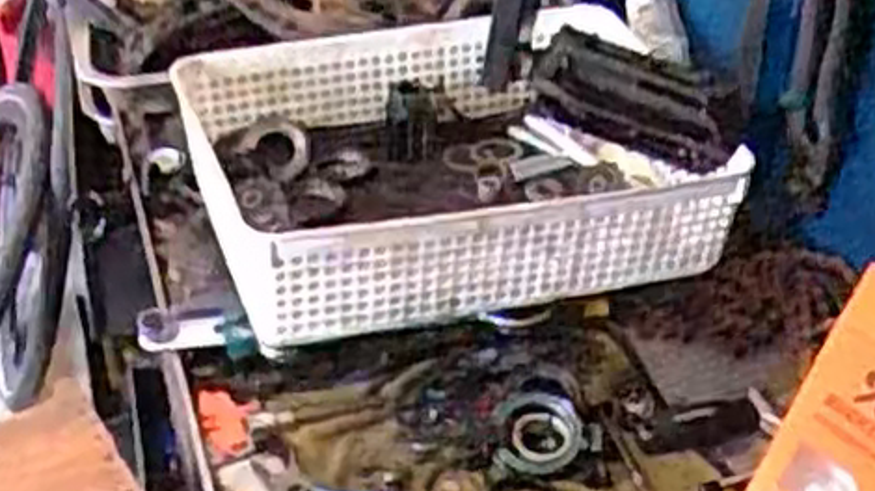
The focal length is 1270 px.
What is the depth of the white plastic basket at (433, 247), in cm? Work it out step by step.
Endpoints: (215, 237), (750, 148)
True size ≈ 36.3 cm
Size in the image = √((750 − 215)² + (237 − 148)²) = 542 px
Depth = focal length × true size ÷ size in the image = 1270 × 36.3 ÷ 542 = 85.1 cm
